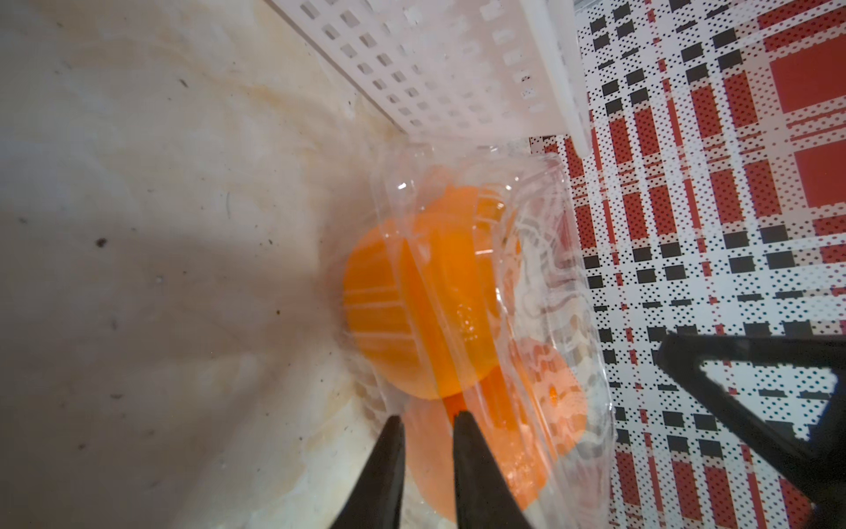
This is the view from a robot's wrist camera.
Query: I need to center on the white basket located at (465, 68). Shift left or right?
Result: I'm going with right.
Query: How far does the hand need to go straight ahead to be even with the white basket located at (465, 68)?
Result: Something like 9 cm.
Query: Give the up/down error between the gripper's forward axis and the white basket located at (465, 68), measured in the wrist camera view.
Result: Offset is 10 cm up.
